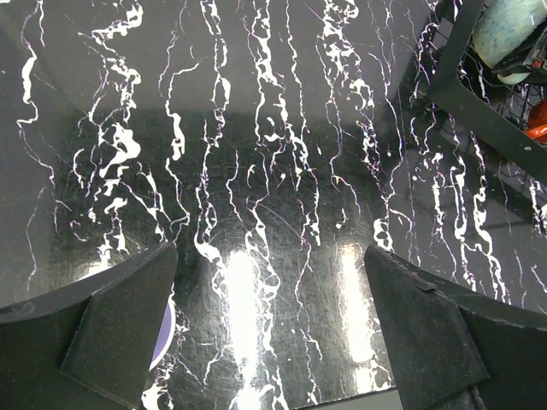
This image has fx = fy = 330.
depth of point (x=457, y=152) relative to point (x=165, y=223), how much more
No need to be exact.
about 136 millimetres
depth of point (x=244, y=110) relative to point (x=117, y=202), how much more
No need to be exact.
about 56 millimetres
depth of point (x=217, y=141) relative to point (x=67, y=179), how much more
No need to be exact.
about 52 millimetres
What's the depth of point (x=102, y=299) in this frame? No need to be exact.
about 86 millimetres
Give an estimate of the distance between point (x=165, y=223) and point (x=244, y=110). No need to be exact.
about 158 millimetres
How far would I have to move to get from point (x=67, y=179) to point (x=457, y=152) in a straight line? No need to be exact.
about 496 millimetres
